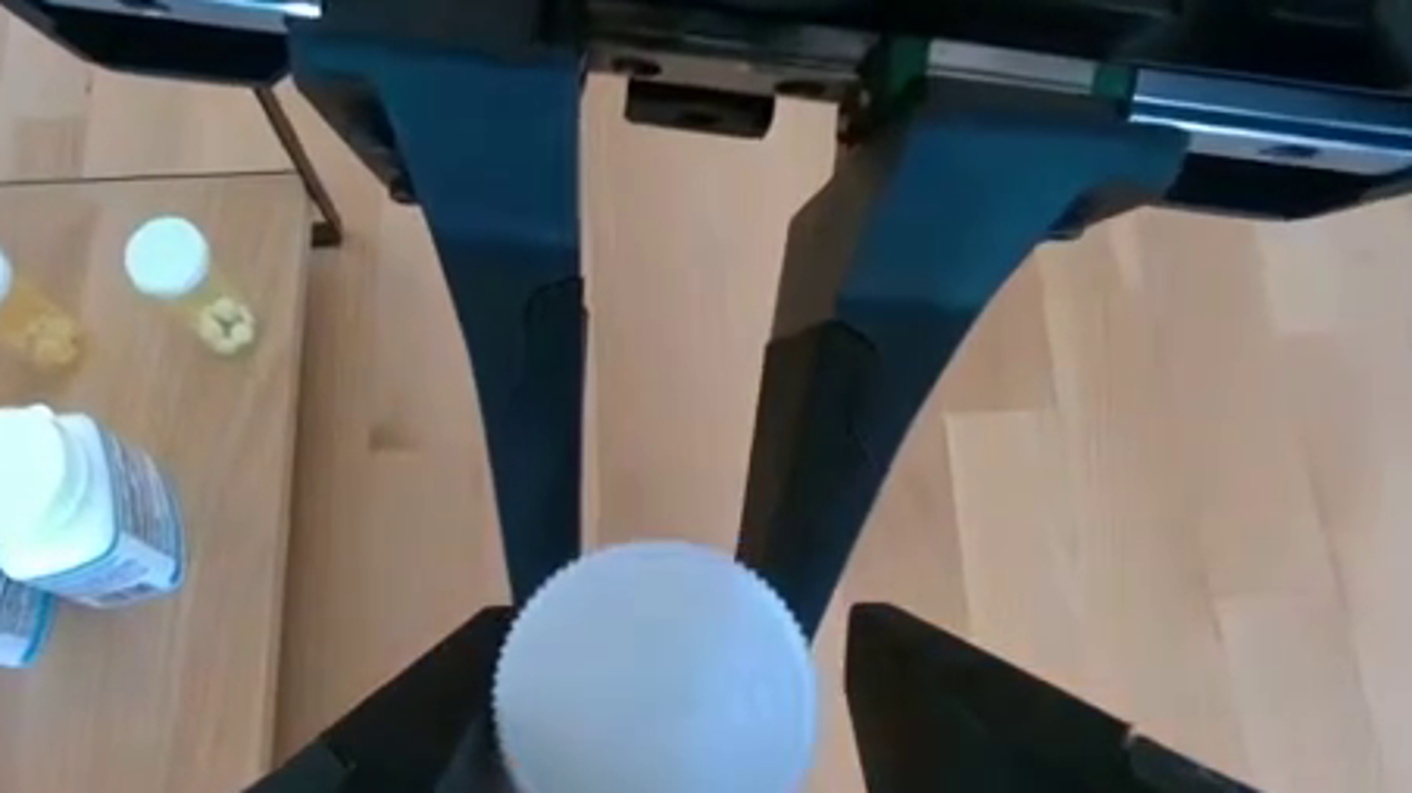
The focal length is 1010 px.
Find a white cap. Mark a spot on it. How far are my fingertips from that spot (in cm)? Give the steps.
Where the fingertips would meet: at (679, 641), depth: about 10.9 cm
White cap: at (657, 682), depth: about 8.6 cm
Forward = object depth - fingertip depth = 8.6 - 10.9 = -2.3 cm
Right of the fingertips: about -0.4 cm
Down from the fingertips: about 0.0 cm
Straight-line distance = sqrt(forward^2 + right^2 + down^2) = sqrt((-2.3)^2 + (-0.4)^2 + 0.0^2) = 2.3 cm
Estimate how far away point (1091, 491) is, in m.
0.401
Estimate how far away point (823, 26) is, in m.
0.111
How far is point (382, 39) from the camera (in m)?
0.100
